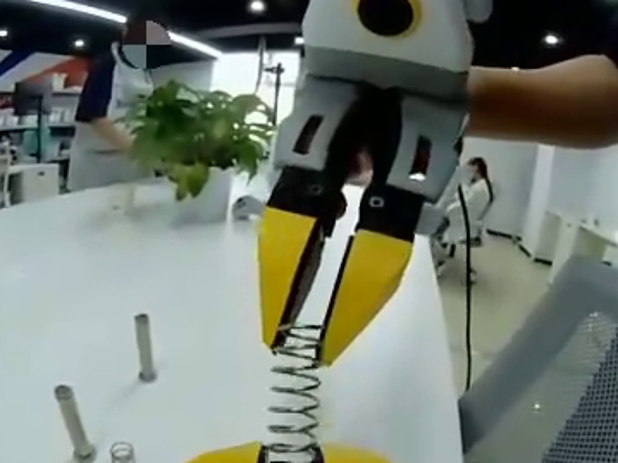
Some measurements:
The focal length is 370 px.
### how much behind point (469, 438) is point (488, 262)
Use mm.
3705 mm

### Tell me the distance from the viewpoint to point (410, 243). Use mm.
122 mm

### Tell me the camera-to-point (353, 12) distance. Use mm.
133 mm

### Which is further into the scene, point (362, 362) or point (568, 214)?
Point (568, 214)

